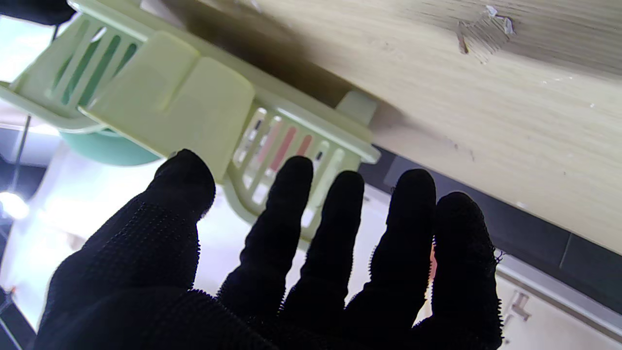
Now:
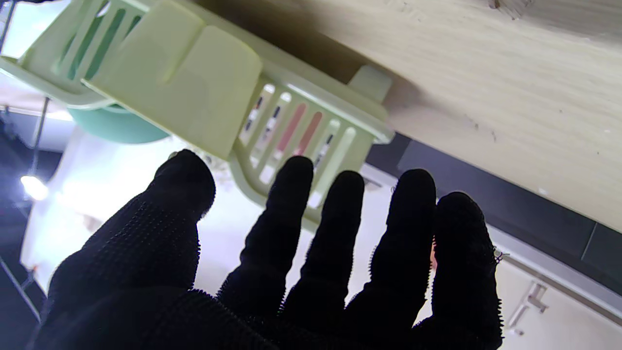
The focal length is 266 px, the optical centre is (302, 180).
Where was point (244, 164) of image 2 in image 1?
[237, 185]
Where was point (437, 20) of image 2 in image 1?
[416, 59]
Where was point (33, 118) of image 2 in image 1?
[14, 133]
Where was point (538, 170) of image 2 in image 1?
[514, 186]
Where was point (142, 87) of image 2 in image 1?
[139, 115]
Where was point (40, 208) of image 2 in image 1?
[20, 226]
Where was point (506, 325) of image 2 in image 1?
hidden
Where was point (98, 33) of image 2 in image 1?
[93, 59]
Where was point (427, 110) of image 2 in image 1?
[410, 131]
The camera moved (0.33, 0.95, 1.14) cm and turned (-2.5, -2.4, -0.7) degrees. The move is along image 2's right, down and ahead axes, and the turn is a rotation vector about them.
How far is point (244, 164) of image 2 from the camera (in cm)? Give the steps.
In image 1: (237, 185)
Lens distortion: small
Corrected for the turn = (237, 185) rotated by (2.5, 2.4, 0.7) degrees = (249, 173)
Parallax in y = 173 - 164 = 9 px, too small to triangulate
Estimated depth ~ 29.0 cm
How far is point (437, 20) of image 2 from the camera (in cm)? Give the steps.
In image 1: (416, 59)
Lens distortion: small
Corrected for the turn = (416, 59) rotated by (2.5, 2.4, 0.7) degrees = (434, 44)
Parallax in y = 44 - 20 = 24 px
Pixels from centre = 44 - 180 = -136 px
Depth = (focal length * move down - pixels from centre * move ahead) / parallax = (266 * 0.95 - (-136) * 1.14) / 24 = (252.7 - (-155.04)) / 24 = 407.74 / 24 = 17.0 cm
